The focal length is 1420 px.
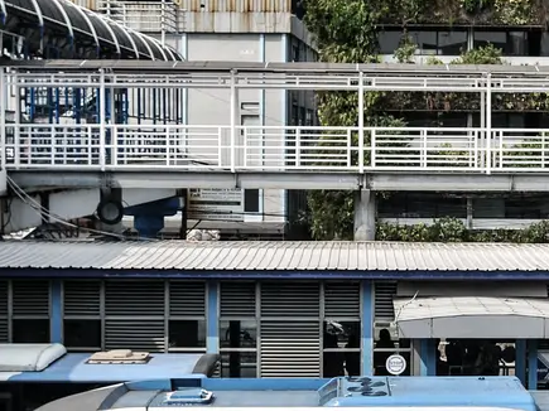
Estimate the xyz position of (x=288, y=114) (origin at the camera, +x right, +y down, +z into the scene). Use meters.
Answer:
(0.56, -3.51, 55.24)

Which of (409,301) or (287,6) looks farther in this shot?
(287,6)

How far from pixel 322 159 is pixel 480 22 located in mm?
20615

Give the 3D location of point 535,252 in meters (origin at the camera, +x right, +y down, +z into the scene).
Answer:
(4.12, 0.74, 22.24)

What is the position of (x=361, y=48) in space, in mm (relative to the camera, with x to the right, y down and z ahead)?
(2997, -5376, 49108)

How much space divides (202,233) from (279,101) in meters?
9.41

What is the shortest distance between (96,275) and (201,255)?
1.96 metres

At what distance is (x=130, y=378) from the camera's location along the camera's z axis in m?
15.5

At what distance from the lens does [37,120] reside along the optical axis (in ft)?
128

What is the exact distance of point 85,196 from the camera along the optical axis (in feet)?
103

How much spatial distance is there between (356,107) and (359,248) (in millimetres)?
25793

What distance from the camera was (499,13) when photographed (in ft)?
163

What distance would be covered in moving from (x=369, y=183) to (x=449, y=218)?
18.7m

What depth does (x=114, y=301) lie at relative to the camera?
797 inches

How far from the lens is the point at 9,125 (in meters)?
30.6

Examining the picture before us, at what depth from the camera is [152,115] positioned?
50792mm

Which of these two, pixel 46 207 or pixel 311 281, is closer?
pixel 311 281

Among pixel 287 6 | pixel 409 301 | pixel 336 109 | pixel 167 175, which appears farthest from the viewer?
pixel 287 6

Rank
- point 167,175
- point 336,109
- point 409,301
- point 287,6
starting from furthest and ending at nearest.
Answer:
point 287,6 → point 336,109 → point 167,175 → point 409,301

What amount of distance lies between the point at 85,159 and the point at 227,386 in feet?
62.3

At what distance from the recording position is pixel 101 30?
43.2 meters

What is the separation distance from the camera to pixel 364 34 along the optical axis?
161 ft

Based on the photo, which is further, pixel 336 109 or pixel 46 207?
pixel 336 109
